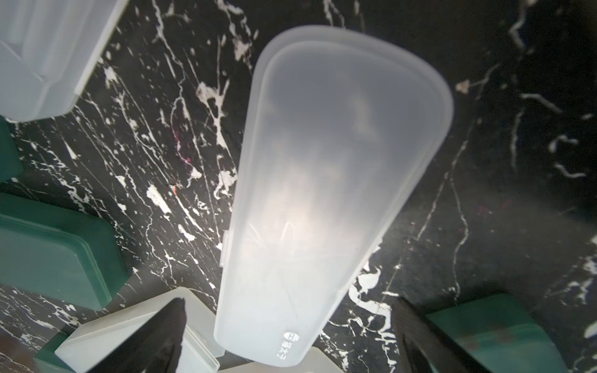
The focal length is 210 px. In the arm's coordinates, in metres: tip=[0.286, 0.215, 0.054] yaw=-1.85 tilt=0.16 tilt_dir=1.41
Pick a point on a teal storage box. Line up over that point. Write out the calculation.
Teal storage box: pixel (61, 257)
Going straight down, the gripper lands at: (301, 242)
Error right in the image ≈ -0.151 m
Error up in the image ≈ -0.010 m
Image right, in the arm's axes = (cos(yaw), sin(yaw)) = (cos(-1.85), sin(-1.85)) = (-0.276, -0.961)
Image up, in the arm's axes = (-sin(yaw), cos(yaw)) = (0.961, -0.276)
Move = error right * image right + error up * image up = -0.151 * (-0.276, -0.961) + (-0.010) * (0.961, -0.276) = (0.032, 0.148) m
Goal = tip + move = (0.286, 0.215) + (0.032, 0.148) = (0.318, 0.363) m
Distance to move = sqrt(0.032^2 + 0.148^2) = 0.151 m
Lined up before the move (within 0.02 m)? 0.151 >= 0.02, so no
